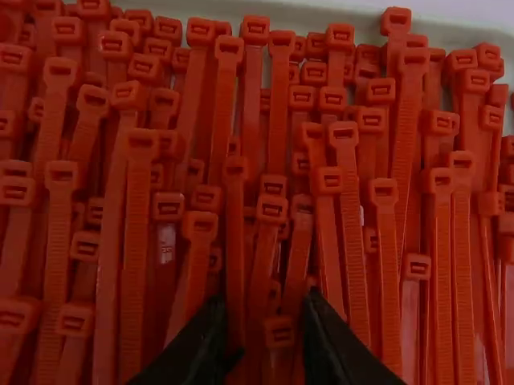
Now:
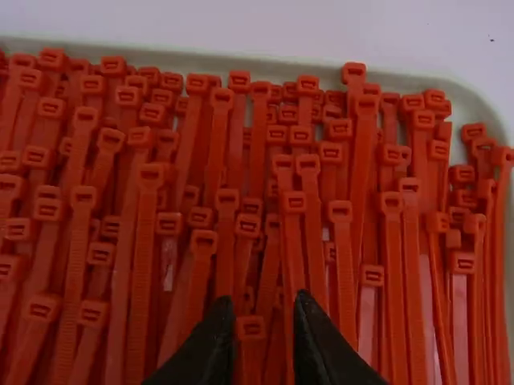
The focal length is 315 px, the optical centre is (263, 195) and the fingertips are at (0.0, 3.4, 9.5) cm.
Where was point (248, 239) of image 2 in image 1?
[272, 225]
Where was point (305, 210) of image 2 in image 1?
[342, 190]
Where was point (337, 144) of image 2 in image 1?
[378, 110]
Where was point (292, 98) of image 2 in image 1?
[318, 53]
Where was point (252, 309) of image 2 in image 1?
[278, 310]
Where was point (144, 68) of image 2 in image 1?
[134, 11]
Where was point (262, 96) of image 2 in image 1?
[283, 49]
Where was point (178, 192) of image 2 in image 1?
[180, 168]
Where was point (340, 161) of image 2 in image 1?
[381, 130]
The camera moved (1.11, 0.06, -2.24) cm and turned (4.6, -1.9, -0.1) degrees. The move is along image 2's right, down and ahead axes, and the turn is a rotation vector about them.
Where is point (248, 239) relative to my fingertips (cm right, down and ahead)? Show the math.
Same point in image 1: (272, 225)
Lens distortion: small
Corrected for the turn = (272, 225) rotated by (-4.6, 1.9, 0.1) degrees = (283, 251)
Disparity in x = 283 - 248 = 35 px
Pixels from centre = 283 - 263 = 20 px
Depth = (focal length · move right - pixels from centre · move ahead) / disparity = (315 · 1.11 - 20 · (-2.24)) / 35 = (349.65 - (-44.8)) / 35 = 394.45 / 35 = 11.3 cm
Right of the camera = (x - centre x) · depth / focal length = (248 - 263) · 11.3 / 315 = -0.5 cm
Down from the camera = (y - centre y) · depth / focal length = (239 - 195) · 11.3 / 315 = 1.6 cm
From the fingertips = (right, down, depth) - fingertips = (-0.5, 1.6, 11.3) - (0.0, 3.4, 9.5) = (-0.5, -1.8, 1.8) cm
If I closed now, would that point be between the fingertips? no
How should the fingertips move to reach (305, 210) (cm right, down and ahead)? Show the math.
Same point in image 1: (342, 190)
Lens distortion: small
Corrected for the turn = (342, 190) rotated by (-4.6, 1.9, 0.1) degrees = (353, 216)
Disparity in x = 353 - 305 = 48 px
Pixels from centre = 353 - 263 = 90 px
Depth = (focal length · move right - pixels from centre · move ahead) / disparity = (315 · 1.11 - 90 · (-2.24)) / 48 = (349.65 - (-201.6)) / 48 = 551.25 / 48 = 11.5 cm
Right of the camera = (x - centre x) · depth / focal length = (305 - 263) · 11.5 / 315 = 1.5 cm
Down from the camera = (y - centre y) · depth / focal length = (210 - 195) · 11.5 / 315 = 0.5 cm
From the fingertips = (right, down, depth) - fingertips = (1.5, 0.5, 11.5) - (0.0, 3.4, 9.5) = (1.5, -2.9, 2.0) cm
If I closed now, would that point be between the fingertips? no
